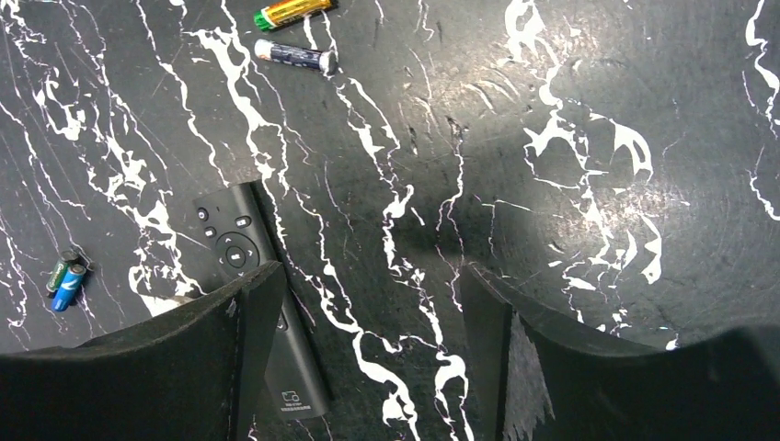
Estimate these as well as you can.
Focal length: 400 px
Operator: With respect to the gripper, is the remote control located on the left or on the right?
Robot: Left
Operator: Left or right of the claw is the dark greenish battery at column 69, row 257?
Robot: Left
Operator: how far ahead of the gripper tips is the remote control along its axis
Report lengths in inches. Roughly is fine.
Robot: 3 inches
